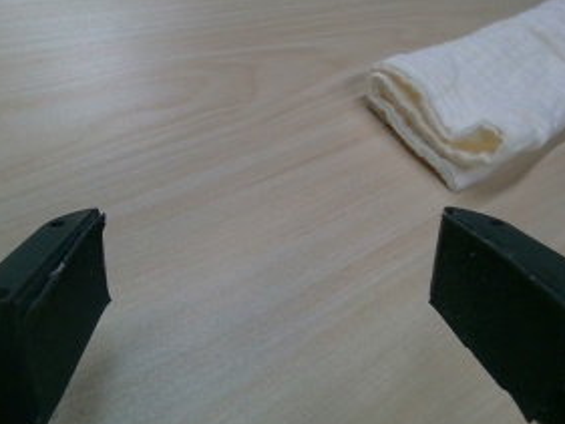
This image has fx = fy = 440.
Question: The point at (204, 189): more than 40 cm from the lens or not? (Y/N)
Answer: N

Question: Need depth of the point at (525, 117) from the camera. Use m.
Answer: I'd estimate 0.213 m.

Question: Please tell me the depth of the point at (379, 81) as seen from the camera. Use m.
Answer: The point at (379, 81) sits about 0.210 m away.

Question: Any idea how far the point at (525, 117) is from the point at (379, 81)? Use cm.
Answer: roughly 6.8 cm

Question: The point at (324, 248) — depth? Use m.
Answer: 0.165 m.

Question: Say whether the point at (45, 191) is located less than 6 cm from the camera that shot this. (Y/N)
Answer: N

